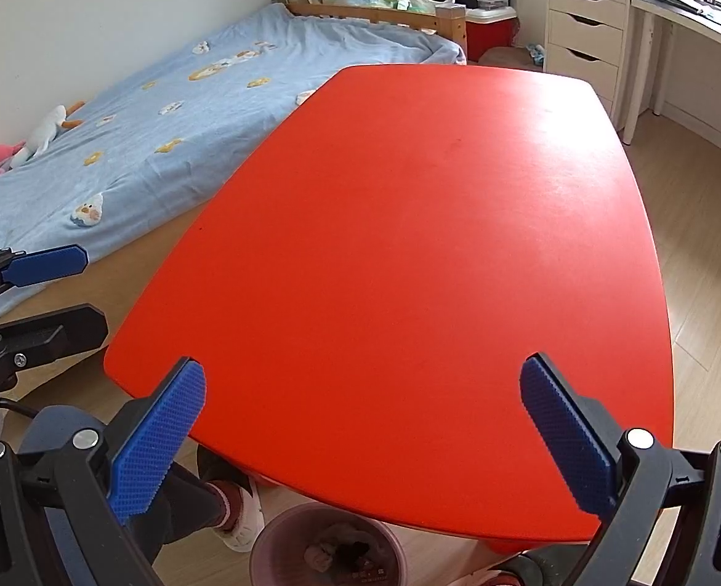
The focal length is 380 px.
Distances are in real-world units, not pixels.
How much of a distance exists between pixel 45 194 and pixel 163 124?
40.7 centimetres

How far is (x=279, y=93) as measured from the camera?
783 mm

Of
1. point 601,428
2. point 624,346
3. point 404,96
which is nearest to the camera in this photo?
point 601,428

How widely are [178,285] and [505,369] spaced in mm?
326

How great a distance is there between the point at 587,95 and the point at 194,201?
77.1cm

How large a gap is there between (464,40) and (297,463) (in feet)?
3.396

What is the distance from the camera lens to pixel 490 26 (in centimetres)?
154.5

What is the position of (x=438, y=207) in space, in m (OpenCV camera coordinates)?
(0.082, -0.089, 0.386)

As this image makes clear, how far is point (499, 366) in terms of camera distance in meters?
0.269

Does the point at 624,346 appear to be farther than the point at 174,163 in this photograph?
No

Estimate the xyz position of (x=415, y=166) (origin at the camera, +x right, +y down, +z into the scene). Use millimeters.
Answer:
(67, -151, 435)

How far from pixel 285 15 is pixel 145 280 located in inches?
53.55

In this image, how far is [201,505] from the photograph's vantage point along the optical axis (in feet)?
1.407

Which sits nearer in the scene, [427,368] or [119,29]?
[427,368]

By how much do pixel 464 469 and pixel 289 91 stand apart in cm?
82.8

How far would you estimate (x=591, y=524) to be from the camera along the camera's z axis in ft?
0.594

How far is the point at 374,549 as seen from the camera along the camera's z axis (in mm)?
547

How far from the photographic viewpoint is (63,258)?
0.585 ft

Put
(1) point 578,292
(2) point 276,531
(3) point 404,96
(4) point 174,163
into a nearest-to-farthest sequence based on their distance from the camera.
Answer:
1. (1) point 578,292
2. (2) point 276,531
3. (3) point 404,96
4. (4) point 174,163

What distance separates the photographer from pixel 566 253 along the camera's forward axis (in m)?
0.320

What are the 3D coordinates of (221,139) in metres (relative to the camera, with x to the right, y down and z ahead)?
(-0.280, -0.303, 0.679)

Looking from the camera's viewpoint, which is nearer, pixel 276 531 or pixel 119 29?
pixel 276 531

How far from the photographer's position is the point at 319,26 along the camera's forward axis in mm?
1133
